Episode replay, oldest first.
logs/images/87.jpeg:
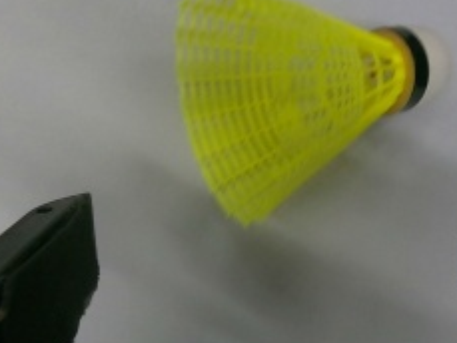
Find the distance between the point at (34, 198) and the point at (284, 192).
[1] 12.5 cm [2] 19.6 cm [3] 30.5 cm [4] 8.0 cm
[4]
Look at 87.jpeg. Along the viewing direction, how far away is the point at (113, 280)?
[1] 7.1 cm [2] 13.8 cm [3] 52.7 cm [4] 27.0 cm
[2]
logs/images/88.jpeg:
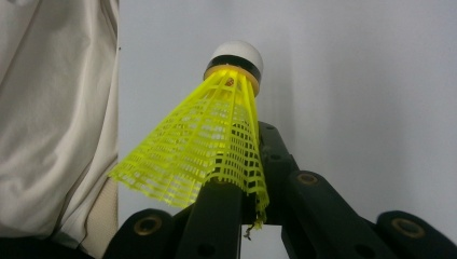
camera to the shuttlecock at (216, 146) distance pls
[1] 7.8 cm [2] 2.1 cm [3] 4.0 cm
[1]
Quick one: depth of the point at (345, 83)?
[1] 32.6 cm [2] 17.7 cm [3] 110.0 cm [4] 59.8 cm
[2]
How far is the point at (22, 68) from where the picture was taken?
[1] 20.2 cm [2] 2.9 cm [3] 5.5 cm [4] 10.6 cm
[1]
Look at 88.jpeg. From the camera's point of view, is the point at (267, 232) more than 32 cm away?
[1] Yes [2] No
[2]
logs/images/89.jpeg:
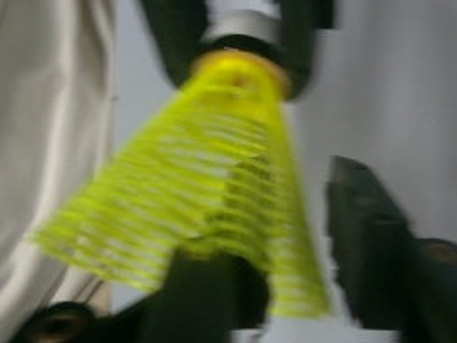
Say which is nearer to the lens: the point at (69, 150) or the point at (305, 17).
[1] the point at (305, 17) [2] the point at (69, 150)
[1]
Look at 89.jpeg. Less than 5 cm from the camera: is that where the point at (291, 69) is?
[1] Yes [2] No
[2]
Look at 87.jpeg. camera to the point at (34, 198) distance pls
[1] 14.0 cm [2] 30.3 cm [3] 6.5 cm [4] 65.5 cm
[1]
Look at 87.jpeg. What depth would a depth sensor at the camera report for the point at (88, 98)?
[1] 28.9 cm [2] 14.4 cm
[2]
